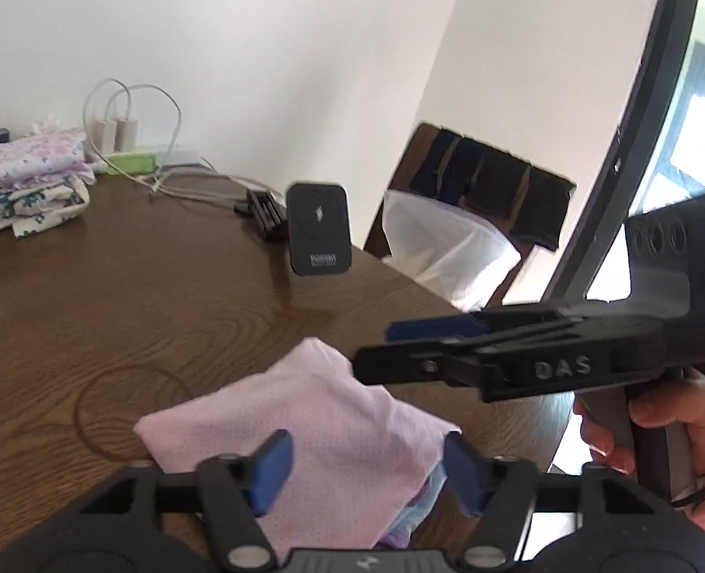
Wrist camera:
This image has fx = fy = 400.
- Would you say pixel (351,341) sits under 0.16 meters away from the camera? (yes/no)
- no
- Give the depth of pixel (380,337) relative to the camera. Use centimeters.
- It's roughly 33.9 centimeters from the lens.
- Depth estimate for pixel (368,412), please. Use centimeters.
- Looks like 19.9 centimeters.
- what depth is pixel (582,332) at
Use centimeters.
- Around 13.3 centimeters.
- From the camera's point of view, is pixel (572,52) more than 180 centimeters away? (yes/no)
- no
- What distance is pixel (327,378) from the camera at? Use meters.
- About 0.214 meters from the camera.
